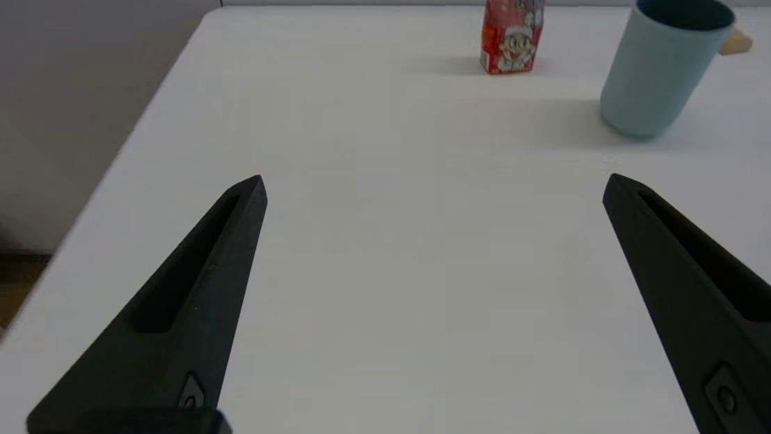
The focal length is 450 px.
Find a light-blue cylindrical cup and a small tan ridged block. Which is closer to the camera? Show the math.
Light-blue cylindrical cup: at (677, 49), depth ≈ 32.4 cm
Small tan ridged block: at (742, 45), depth ≈ 48.2 cm
Compare the depths: 32.4 < 48.2
Closer: light-blue cylindrical cup
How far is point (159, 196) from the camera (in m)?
0.36
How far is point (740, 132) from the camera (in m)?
0.40
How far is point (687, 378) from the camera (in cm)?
8.6
